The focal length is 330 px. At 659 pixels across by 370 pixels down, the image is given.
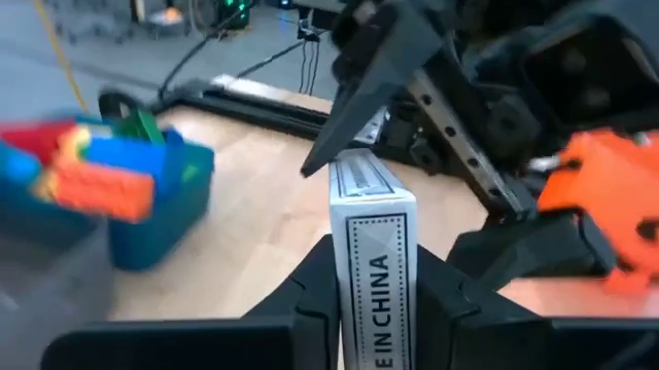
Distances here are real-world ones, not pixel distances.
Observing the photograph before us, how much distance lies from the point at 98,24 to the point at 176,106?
406.0 cm

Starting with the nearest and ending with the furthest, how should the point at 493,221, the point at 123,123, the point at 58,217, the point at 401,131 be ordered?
the point at 493,221, the point at 58,217, the point at 123,123, the point at 401,131

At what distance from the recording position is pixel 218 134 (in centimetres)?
49.8

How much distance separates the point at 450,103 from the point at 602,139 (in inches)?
13.93

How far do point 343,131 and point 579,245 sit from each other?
0.12 meters

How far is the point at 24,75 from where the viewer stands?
7.851 ft

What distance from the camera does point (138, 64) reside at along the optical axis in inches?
117.47

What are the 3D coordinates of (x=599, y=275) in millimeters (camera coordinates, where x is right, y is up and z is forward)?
(127, -42, 157)

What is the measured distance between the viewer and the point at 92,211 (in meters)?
0.23

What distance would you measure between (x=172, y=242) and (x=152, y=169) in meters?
0.08

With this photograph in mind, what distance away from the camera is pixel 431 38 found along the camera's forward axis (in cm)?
13.5

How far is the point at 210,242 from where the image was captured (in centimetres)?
32.4

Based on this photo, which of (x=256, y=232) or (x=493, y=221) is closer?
(x=493, y=221)

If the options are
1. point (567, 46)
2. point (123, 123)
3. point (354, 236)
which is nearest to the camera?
point (354, 236)

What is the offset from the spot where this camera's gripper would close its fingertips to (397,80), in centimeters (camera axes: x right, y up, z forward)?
(1.7, 6.3, 2.6)

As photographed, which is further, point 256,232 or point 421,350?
point 256,232

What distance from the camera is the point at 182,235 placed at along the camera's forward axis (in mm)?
319

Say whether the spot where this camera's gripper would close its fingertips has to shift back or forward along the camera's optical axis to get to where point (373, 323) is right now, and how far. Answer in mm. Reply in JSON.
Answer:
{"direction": "back", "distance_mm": 34}

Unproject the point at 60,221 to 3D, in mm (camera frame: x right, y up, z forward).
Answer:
(-200, -24, 242)

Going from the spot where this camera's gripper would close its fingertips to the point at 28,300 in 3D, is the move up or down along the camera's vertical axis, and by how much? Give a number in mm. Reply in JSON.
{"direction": "down", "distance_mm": 40}

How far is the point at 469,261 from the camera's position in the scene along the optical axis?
6.19 inches

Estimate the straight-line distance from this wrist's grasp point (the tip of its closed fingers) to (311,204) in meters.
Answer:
0.29

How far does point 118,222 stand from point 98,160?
0.161 ft

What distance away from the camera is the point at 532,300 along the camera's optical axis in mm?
335

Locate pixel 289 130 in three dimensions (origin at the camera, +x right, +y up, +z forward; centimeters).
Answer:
(-6.7, 9.2, 52.7)

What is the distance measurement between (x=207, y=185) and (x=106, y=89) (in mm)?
286
